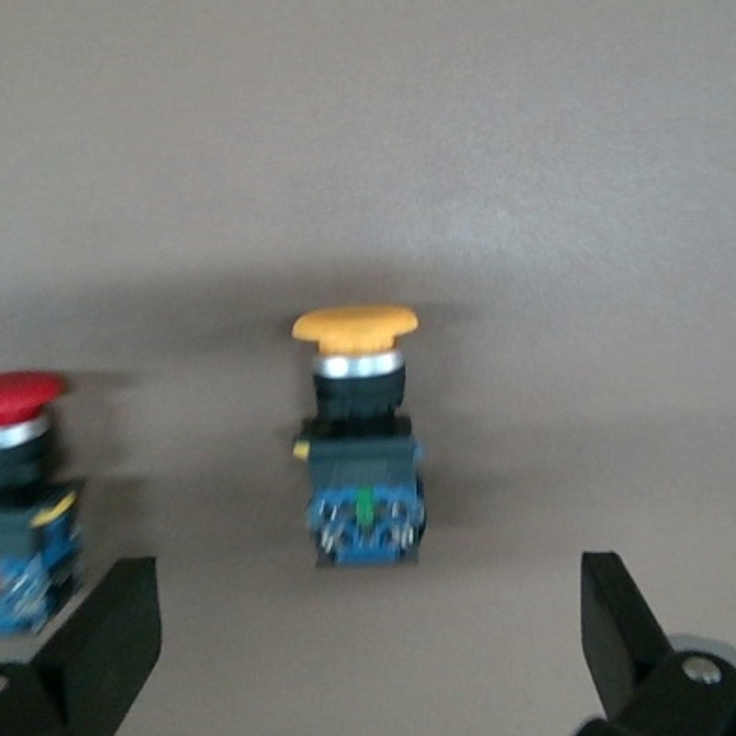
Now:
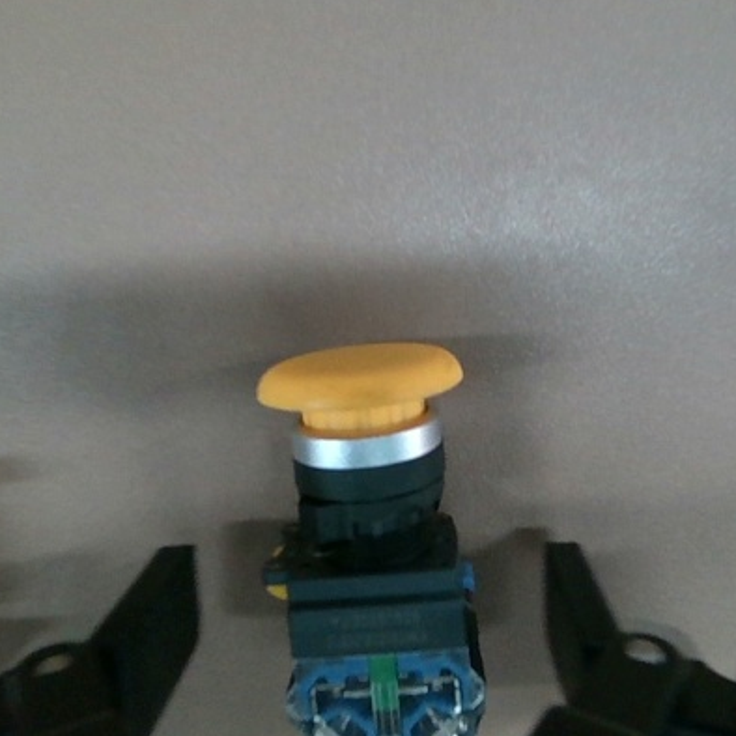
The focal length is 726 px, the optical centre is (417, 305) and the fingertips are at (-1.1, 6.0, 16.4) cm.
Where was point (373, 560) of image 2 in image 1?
[360, 430]
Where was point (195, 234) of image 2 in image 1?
[247, 231]
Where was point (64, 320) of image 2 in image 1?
[161, 287]
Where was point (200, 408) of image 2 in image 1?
[252, 343]
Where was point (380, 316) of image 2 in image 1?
[367, 289]
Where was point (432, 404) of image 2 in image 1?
[399, 340]
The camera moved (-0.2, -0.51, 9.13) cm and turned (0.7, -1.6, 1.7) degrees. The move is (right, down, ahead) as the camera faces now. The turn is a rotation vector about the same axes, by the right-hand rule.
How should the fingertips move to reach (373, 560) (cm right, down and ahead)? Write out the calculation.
In image 1: (360, 430)
Lens distortion: small
With the camera's turn undone = (360, 430) rotated by (-0.7, 1.6, -1.7) degrees = (384, 440)
Shift in y = 440 - 560 = -120 px
Pixels from centre = 440 - 305 = 135 px
Depth = (focal length × move down - pixels from centre × move ahead) / shift = (726 × (-0.51) - 135 × 9.13) / (-120) = (-370.26 - 1232.55) / (-120) = -1602.81 / (-120) = 13.4 cm
Right of the camera = (x - centre x) × depth / focal length = (373 - 417) × 13.4 / 726 = -0.8 cm
Down from the camera = (y - centre y) × depth / focal length = (560 - 305) × 13.4 / 726 = 4.7 cm
Offset = (right, down, depth) - fingertips = (-0.8, 4.7, 13.4) - (-1.1, 6.0, 16.4) = (0.3, -1.3, -3.0) cm
Is that point where the fingertips would close? maybe
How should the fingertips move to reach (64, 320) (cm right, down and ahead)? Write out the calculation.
In image 1: (161, 287)
Lens distortion: small
With the camera's turn undone = (161, 287) rotated by (-0.7, 1.6, -1.7) degrees = (183, 303)
Shift in x = 183 - 64 = 119 px
Pixels from centre = 183 - 417 = -234 px
Depth = (focal length × move right - pixels from centre × move ahead) / shift = (726 × (-0.2) - (-234) × 9.13) / 119 = (-145.2 - (-2136.42)) / 119 = 1991.22 / 119 = 16.7 cm
Right of the camera = (x - centre x) × depth / focal length = (64 - 417) × 16.7 / 726 = -8.1 cm
Down from the camera = (y - centre y) × depth / focal length = (320 - 305) × 16.7 / 726 = 0.3 cm
Offset = (right, down, depth) - fingertips = (-8.1, 0.3, 16.7) - (-1.1, 6.0, 16.4) = (-7.0, -5.7, 0.3) cm
Is that point where the fingertips would close? no
